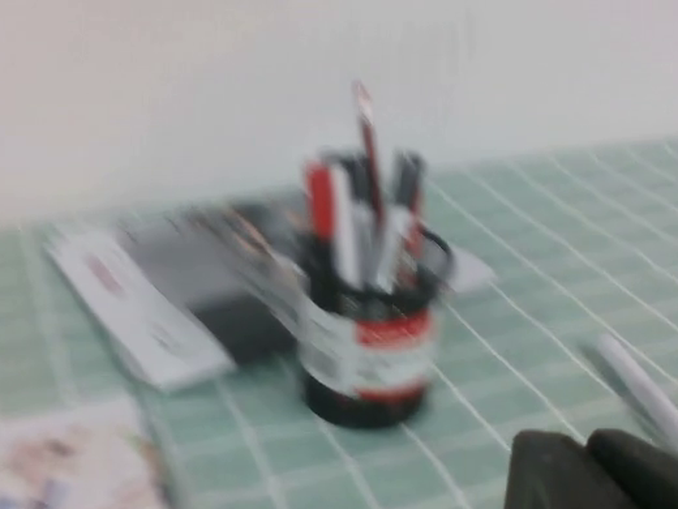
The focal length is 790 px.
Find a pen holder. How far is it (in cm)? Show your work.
Position in the image: (368, 339)
Opposite edges: (300, 320), (437, 334)
Size in the image = √((437 − 300)² + (334 − 320)²) = 138 px
Real size ≈ 8.3 cm
Depth = focal length × real size ÷ size in the image = 790 × 8.3 ÷ 138 = 47.5 cm
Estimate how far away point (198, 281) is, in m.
0.617
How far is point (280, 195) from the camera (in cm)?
74.3
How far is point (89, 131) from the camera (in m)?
0.663
